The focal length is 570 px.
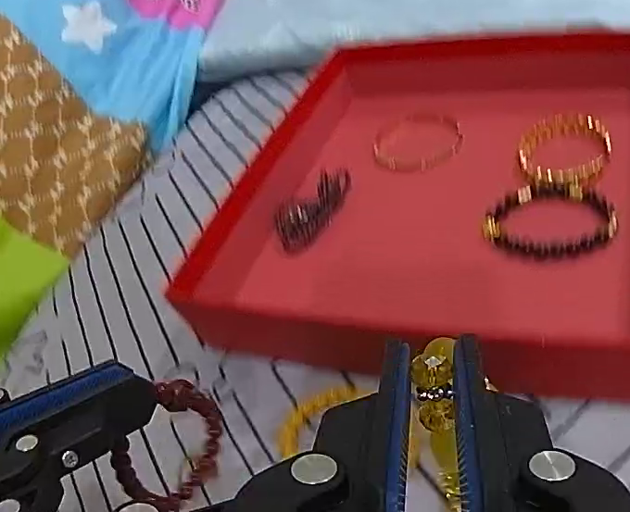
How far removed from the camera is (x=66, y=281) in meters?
0.424

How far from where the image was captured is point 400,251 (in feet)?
1.041

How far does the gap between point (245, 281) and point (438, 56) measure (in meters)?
0.206

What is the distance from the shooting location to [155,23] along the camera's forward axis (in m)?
0.587

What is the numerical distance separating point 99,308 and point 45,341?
5.2 cm

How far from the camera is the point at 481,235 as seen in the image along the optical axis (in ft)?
0.994

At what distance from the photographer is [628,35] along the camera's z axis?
1.004 feet

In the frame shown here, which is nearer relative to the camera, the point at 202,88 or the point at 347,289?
the point at 347,289

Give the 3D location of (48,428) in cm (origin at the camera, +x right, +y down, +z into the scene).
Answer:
(-8.0, 5.0, 15.1)

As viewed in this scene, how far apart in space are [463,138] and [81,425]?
0.297 m

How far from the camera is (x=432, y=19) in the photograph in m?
0.427

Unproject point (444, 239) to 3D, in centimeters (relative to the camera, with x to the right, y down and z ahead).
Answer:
(7.1, -0.9, 31.1)

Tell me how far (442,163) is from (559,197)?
0.083m

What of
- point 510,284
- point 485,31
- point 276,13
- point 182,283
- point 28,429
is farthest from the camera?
point 276,13

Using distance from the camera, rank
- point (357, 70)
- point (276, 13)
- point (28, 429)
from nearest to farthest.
1. point (28, 429)
2. point (357, 70)
3. point (276, 13)

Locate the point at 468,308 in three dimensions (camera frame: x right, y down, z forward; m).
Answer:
(0.075, 0.026, 0.274)

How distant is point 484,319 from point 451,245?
55 millimetres

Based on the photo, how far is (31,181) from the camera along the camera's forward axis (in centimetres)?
48.8

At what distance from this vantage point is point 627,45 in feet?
1.023

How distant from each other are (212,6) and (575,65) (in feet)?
1.358

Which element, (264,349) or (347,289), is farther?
(347,289)

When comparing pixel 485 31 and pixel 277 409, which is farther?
pixel 485 31

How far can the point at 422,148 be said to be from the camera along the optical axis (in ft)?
1.225
